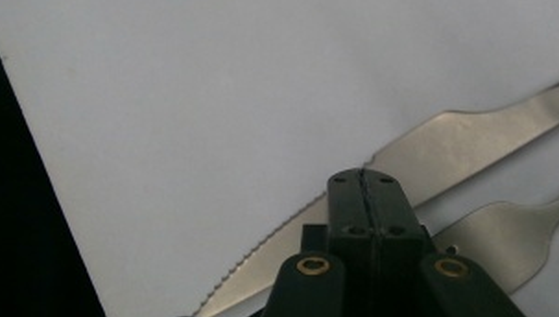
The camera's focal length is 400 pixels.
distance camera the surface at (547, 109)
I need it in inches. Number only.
4.4

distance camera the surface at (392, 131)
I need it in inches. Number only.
4.8

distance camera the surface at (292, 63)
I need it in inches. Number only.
5.4

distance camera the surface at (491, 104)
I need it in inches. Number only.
4.6

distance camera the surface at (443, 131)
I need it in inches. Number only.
4.6

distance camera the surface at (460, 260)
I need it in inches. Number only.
2.6

